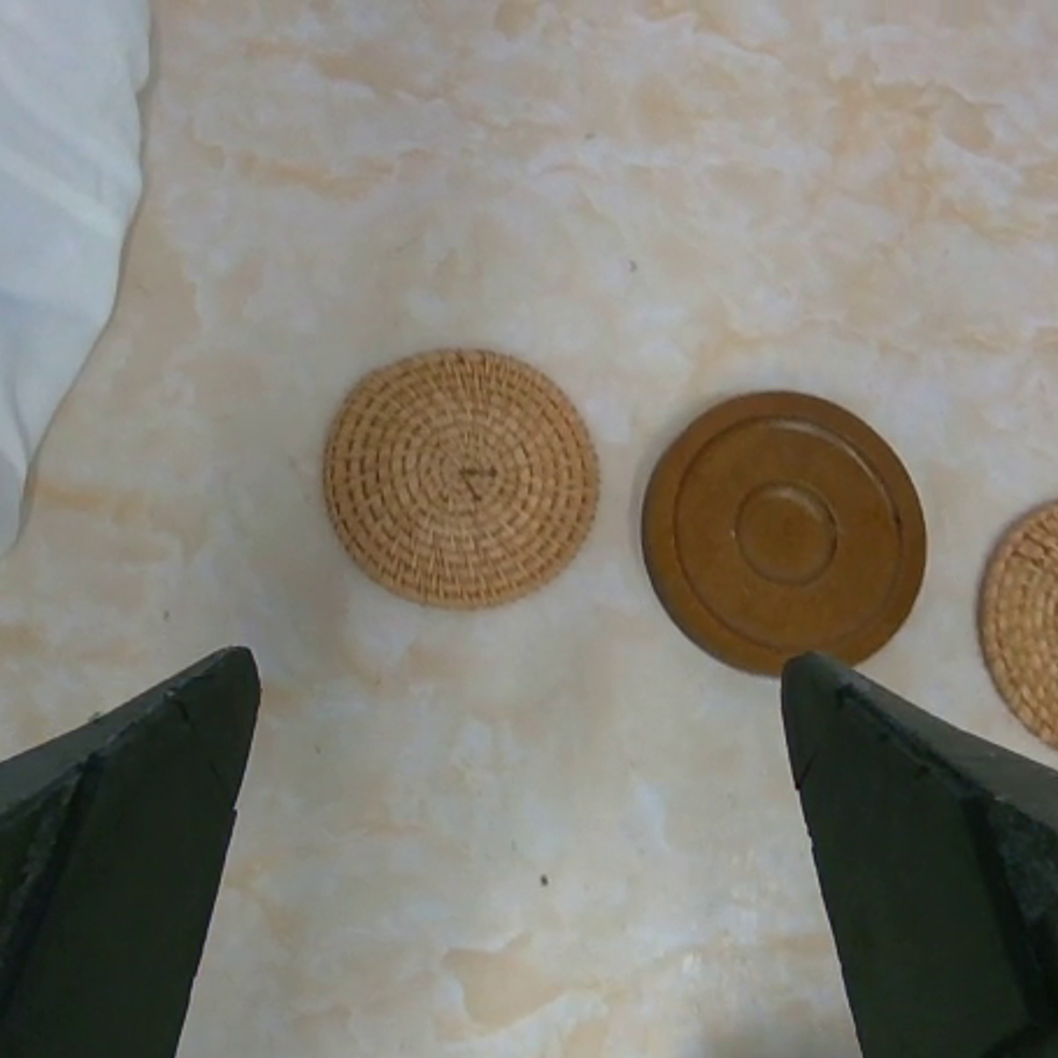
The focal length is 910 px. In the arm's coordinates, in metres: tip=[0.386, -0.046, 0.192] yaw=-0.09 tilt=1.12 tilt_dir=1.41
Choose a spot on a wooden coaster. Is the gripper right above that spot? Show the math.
Wooden coaster: at (784, 529)
Where the gripper would land: (457, 732)
Gap right in the image ~ 0.121 m
Gap up in the image ~ 0.075 m
Image right, in the arm's axes = (cos(yaw), sin(yaw)) = (cos(-0.09), sin(-0.09)) = (0.996, -0.090)
Image up, in the arm's axes = (-sin(yaw), cos(yaw)) = (0.090, 0.996)
Move = gap right * image right + gap up * image up = 0.121 * (0.996, -0.090) + 0.075 * (0.090, 0.996) = (0.127, 0.064) m
Target = tip + move = (0.386, -0.046) + (0.127, 0.064) = (0.513, 0.018) m
Distance to move = sqrt(0.127**2 + 0.064**2) = 0.142 m
Lined up (within 0.02 m)? 0.142 >= 0.02, so no
